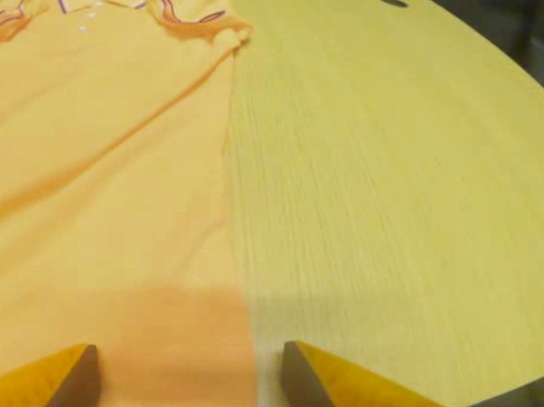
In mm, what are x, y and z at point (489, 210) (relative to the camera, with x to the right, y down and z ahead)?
(155, 6, 233)

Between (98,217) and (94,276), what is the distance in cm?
3.8

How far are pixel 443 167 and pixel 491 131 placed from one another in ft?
0.334

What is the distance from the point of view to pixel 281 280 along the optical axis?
17.6cm

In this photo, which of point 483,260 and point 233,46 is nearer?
point 483,260

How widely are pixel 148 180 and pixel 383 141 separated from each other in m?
0.167

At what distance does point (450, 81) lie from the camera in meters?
0.352

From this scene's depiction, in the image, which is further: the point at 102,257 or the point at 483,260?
the point at 483,260

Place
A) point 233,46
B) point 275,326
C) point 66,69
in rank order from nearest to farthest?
1. point 275,326
2. point 66,69
3. point 233,46

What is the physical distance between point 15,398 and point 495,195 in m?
0.303

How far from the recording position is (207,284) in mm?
168

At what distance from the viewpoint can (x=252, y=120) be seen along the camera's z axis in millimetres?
254

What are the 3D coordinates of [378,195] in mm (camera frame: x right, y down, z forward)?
(66, -5, 225)

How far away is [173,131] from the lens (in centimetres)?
23.4

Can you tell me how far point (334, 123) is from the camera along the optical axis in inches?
10.49

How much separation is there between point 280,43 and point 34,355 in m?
0.358

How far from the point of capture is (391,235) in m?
0.206

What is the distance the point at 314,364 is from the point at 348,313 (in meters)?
0.047

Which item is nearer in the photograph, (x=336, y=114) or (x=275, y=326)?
(x=275, y=326)

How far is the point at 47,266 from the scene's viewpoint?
155 millimetres

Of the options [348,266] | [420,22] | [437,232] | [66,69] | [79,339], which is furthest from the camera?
[420,22]

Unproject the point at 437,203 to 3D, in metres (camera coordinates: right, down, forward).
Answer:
(0.109, 0.001, 0.229)

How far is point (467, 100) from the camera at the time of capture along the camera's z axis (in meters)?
0.330
